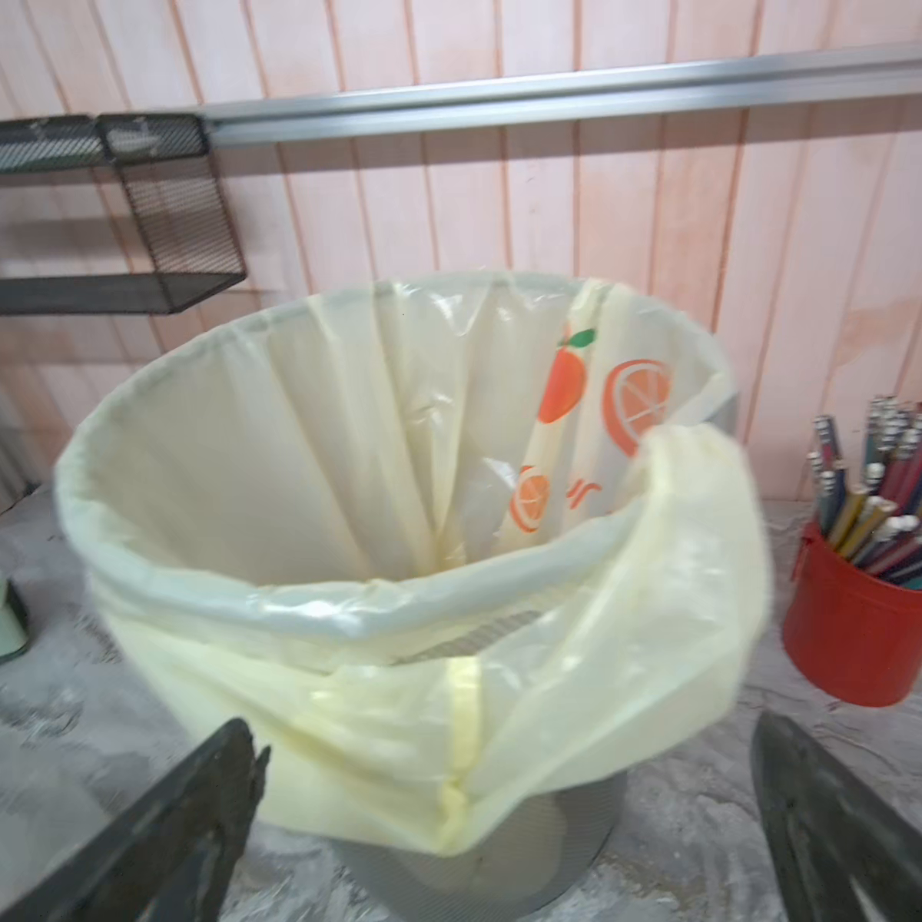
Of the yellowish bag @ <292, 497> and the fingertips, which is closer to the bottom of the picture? the fingertips
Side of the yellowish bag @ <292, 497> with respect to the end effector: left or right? left
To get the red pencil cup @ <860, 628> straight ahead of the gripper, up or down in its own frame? down
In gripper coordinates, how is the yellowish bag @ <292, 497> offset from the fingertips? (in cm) 12.4 centimeters to the left / 6.0 centimeters down / 18.4 centimeters forward
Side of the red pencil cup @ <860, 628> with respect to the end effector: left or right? right
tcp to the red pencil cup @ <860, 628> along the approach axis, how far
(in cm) around 21.0 centimeters
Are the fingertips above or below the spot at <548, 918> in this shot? above
